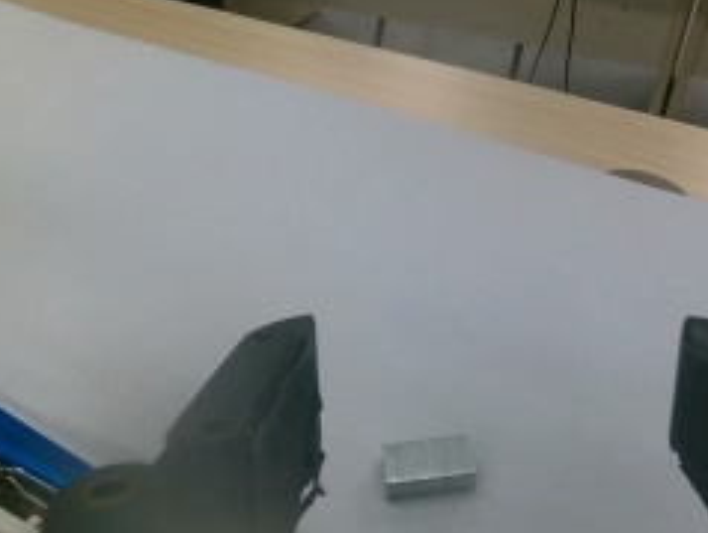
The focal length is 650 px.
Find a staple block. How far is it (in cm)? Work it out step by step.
Position in the image: (429, 466)
Edges: (382, 472), (473, 461)
Apparent size = √((473 - 382)² + (472 - 461)²) = 92 px
Physical size ≈ 2.4 cm
Distance from the camera = focal length · physical size / apparent size = 650 · 2.4 / 92 = 17.0 cm
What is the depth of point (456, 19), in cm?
137.2
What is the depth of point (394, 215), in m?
0.256
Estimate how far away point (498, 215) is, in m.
0.258
